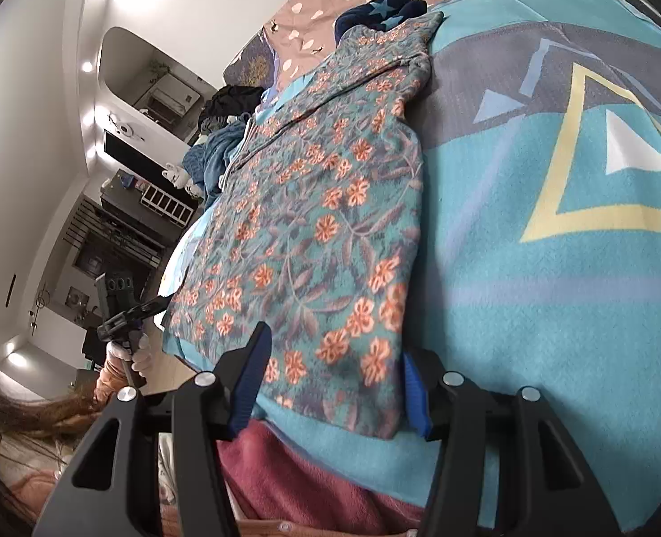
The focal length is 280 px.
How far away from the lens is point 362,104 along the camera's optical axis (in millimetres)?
250

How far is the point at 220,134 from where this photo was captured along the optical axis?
1.122 m

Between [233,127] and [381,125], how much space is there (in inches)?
47.23

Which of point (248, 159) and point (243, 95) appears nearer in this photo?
point (248, 159)

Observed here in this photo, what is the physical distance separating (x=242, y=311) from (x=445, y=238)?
0.484 feet

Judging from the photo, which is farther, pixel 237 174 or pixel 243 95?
pixel 243 95

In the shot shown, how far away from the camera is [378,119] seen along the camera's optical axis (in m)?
0.184

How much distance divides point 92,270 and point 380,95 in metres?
5.789

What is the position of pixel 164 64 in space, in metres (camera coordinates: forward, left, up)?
(2.676, 2.490, 3.011)

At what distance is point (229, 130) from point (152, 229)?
378.5 cm

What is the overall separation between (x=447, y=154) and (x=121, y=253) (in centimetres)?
574.5

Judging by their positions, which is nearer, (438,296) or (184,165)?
(438,296)

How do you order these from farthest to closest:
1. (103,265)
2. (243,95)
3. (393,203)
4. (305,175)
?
(103,265) → (243,95) → (305,175) → (393,203)

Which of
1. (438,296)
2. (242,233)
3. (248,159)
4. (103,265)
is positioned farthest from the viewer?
(103,265)

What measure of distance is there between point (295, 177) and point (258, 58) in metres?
1.537

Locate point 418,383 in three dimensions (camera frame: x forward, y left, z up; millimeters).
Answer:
(82, -29, -38)

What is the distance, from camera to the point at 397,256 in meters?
0.129

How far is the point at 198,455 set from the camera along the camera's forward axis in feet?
0.156

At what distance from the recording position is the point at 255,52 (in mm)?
1220

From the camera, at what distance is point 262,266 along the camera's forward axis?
20.6cm

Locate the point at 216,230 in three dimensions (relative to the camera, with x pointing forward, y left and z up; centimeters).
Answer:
(39.9, 17.7, 5.8)

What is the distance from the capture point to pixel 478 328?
95 millimetres

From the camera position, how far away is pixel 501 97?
0.125m
